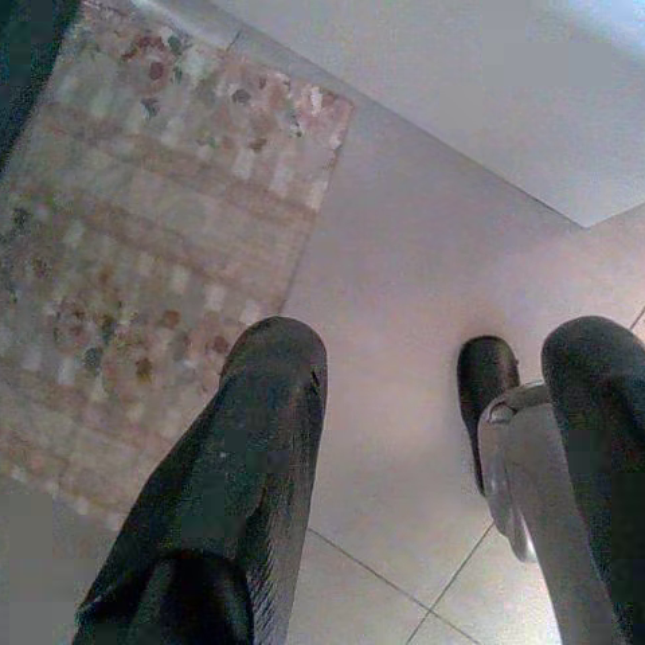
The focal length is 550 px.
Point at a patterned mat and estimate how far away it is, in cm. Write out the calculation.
Location: (114, 255)
Edges: (28, 481), (230, 51)
Apparent span = √((230 − 28)² + (481 − 51)²) = 475 px
True span ≈ 58.9 cm
Distance = focal length × true span ÷ apparent span = 550 × 58.9 ÷ 475 = 68.2 cm
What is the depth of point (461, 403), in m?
0.610
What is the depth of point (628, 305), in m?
0.600
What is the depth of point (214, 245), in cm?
64.2
